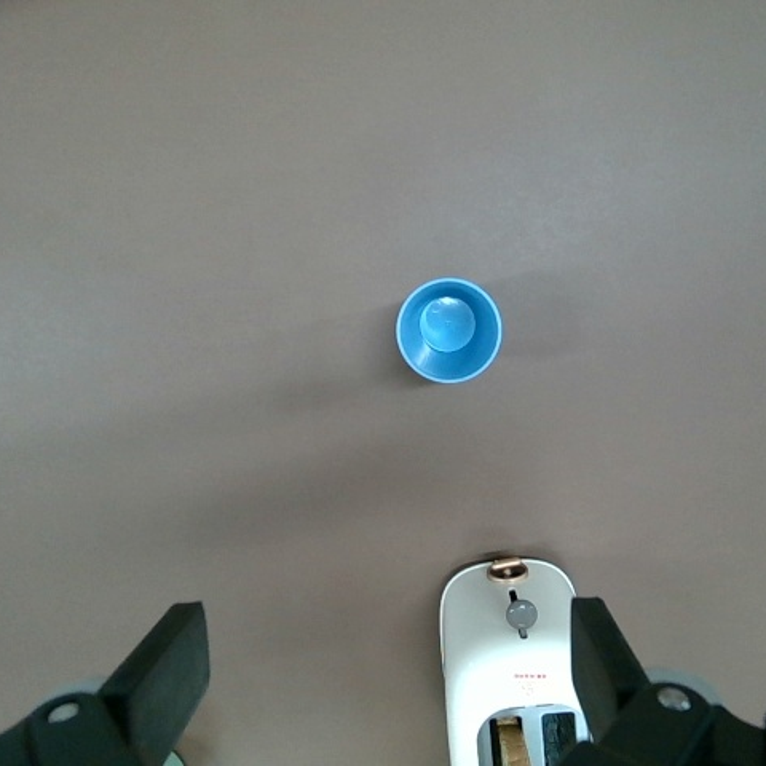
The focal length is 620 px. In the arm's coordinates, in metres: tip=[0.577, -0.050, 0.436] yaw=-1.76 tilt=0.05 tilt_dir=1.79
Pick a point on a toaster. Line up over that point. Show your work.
Toaster: at (509, 671)
Spot straight below the gripper: (435, 386)
Gap right in the picture: about 0.062 m
Gap up in the picture: about -0.217 m
Picture right, in the arm's axes = (cos(yaw), sin(yaw)) = (cos(-1.76), sin(-1.76)) = (-0.188, -0.982)
Picture up, in the arm's axes = (-sin(yaw), cos(yaw)) = (0.982, -0.188)
Move = gap right * picture right + gap up * picture up = 0.062 * (-0.188, -0.982) + (-0.217) * (0.982, -0.188) = (-0.225, -0.020) m
Goal = tip + move = (0.577, -0.050) + (-0.225, -0.020) = (0.352, -0.070) m
Length of the move = sqrt((-0.225)^2 + (-0.020)^2) = 0.226 m
Lined up already (within 0.02 m)? 0.226 >= 0.02, so no
